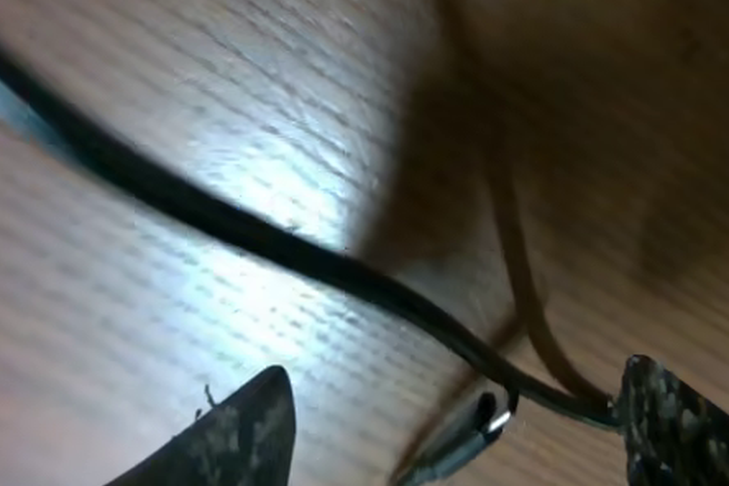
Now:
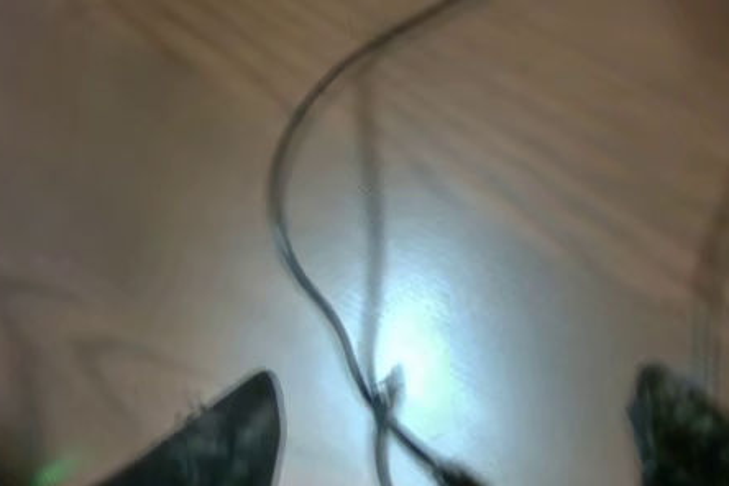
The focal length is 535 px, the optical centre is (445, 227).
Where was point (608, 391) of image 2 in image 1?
out of view
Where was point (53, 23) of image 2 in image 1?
out of view
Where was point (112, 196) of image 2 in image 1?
out of view
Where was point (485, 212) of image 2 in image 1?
out of view
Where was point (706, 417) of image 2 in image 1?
on the gripper
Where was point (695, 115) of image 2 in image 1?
out of view
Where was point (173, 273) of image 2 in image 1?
out of view
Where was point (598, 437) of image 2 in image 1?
out of view
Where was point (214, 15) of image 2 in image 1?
out of view
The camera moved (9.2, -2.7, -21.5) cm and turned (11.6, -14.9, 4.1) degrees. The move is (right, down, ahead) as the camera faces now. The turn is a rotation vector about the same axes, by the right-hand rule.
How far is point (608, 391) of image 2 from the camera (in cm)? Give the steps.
Match in image 1: out of view, so can't triangulate
Estimated depth ≈ 28.7 cm
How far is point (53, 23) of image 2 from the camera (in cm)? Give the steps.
Match in image 1: out of view, so can't triangulate
Estimated depth ≈ 33.4 cm
